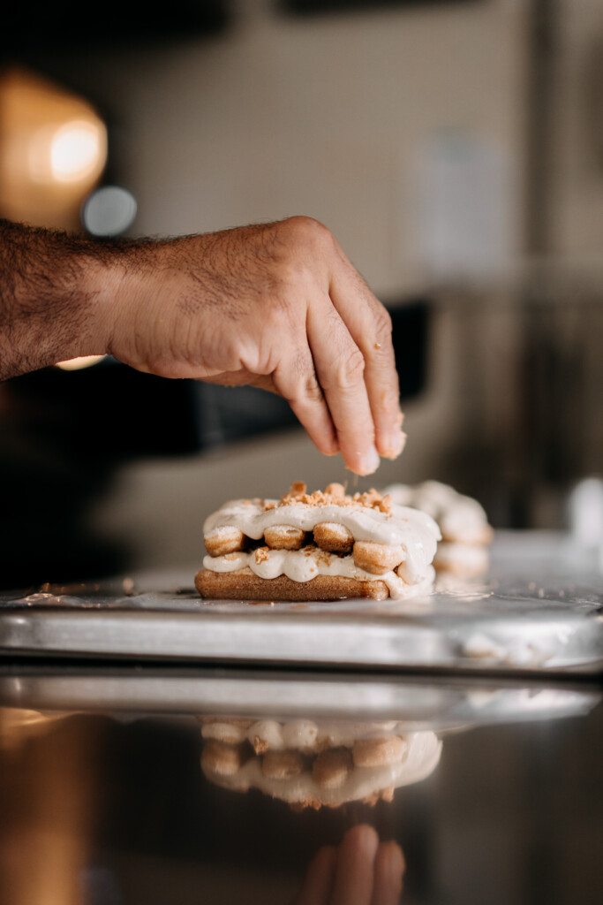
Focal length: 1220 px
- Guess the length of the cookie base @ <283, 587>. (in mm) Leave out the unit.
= 88
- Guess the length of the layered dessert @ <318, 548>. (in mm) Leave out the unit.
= 105
